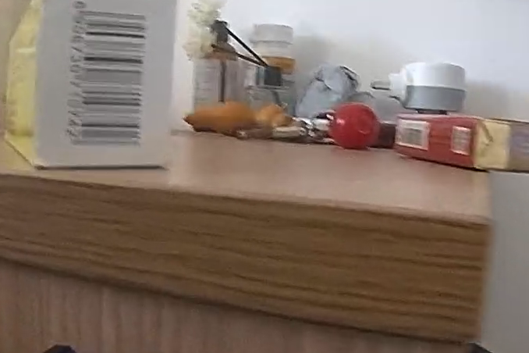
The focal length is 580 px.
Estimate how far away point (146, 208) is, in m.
0.129
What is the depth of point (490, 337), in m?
0.562
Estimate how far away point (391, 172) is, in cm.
19.5
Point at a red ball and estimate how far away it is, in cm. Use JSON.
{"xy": [354, 124], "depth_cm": 35.0}
